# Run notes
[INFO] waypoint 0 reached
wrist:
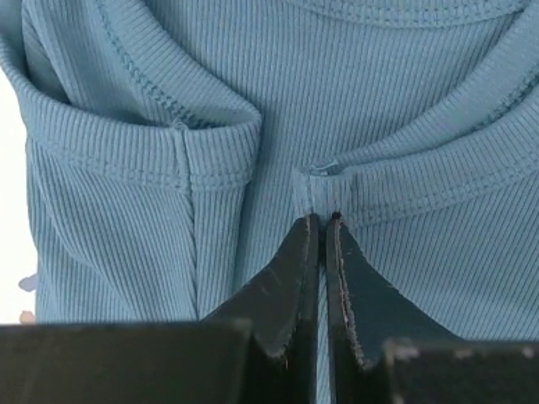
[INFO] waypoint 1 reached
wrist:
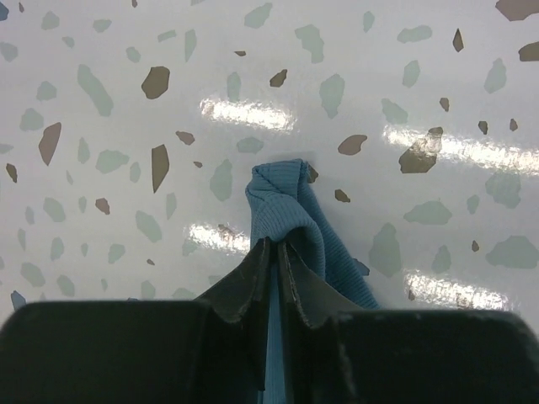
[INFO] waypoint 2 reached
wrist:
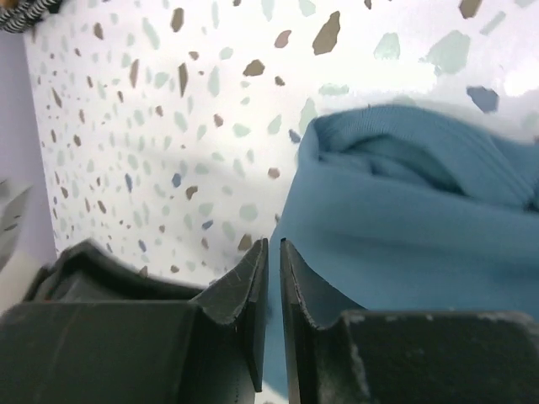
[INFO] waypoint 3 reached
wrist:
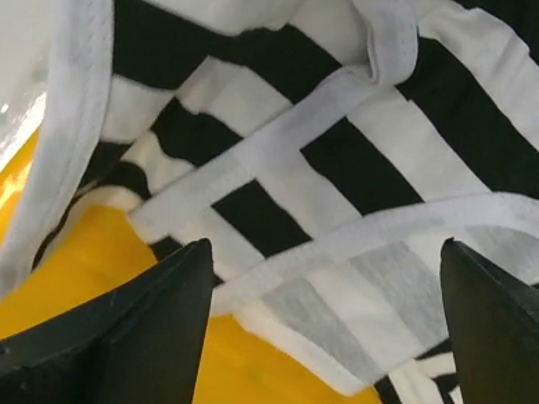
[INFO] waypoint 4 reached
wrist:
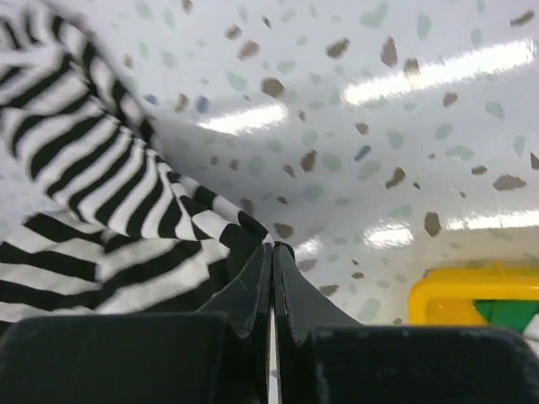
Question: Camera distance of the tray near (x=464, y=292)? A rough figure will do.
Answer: Around 23 centimetres

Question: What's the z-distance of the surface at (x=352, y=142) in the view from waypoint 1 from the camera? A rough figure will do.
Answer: Around 16 centimetres

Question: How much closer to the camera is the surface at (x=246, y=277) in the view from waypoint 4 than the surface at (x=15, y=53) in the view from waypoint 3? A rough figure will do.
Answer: 9 centimetres

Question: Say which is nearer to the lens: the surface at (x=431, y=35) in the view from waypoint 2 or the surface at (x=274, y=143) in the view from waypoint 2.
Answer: The surface at (x=431, y=35) in the view from waypoint 2

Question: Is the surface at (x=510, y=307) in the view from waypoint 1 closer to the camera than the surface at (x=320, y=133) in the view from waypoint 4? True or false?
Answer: True

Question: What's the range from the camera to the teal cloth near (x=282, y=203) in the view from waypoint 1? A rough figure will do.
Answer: Around 16 centimetres

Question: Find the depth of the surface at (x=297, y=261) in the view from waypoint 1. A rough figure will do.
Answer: Around 11 centimetres

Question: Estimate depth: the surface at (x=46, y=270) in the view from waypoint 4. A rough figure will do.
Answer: Around 39 centimetres

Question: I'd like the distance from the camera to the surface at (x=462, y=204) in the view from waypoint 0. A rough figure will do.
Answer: Around 16 centimetres

